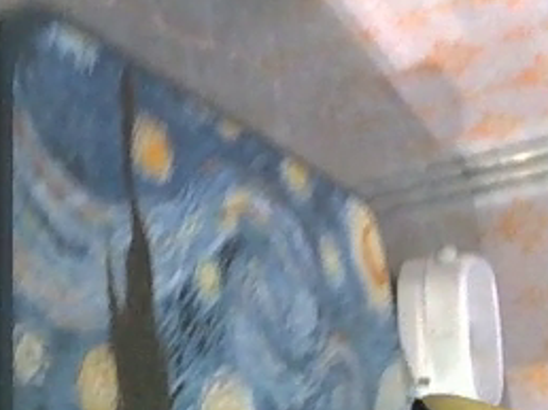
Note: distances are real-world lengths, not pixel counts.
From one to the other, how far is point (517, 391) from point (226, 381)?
697mm

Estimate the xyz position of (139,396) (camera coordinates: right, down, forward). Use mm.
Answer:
(-22, 30, 135)

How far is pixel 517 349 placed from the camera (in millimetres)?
817

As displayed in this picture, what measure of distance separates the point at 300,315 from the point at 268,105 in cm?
22.6

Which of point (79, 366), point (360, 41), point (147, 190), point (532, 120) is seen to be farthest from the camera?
point (532, 120)

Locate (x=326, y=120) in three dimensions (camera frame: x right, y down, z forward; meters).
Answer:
(0.029, -0.049, 0.485)

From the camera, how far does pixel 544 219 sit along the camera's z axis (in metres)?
0.843

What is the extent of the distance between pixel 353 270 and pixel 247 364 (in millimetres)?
76

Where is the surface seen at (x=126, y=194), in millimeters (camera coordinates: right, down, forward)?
(-26, -2, 144)

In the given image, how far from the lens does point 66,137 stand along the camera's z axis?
13.2 cm

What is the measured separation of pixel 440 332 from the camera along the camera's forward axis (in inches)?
18.84

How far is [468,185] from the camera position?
2.691 ft

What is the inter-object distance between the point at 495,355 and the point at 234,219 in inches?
15.94

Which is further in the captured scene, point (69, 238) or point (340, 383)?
point (340, 383)

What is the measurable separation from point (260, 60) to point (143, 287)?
0.946ft

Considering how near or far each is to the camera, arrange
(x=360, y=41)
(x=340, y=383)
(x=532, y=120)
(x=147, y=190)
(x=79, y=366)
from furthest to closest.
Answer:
(x=532, y=120), (x=360, y=41), (x=340, y=383), (x=147, y=190), (x=79, y=366)

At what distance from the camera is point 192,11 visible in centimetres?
36.0

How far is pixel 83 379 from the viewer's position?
0.405 ft

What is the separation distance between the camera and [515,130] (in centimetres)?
82.0

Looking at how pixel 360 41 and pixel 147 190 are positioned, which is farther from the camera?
pixel 360 41

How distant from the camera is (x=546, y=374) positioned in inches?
31.50

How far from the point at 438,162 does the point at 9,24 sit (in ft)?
2.063

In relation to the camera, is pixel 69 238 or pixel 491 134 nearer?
pixel 69 238
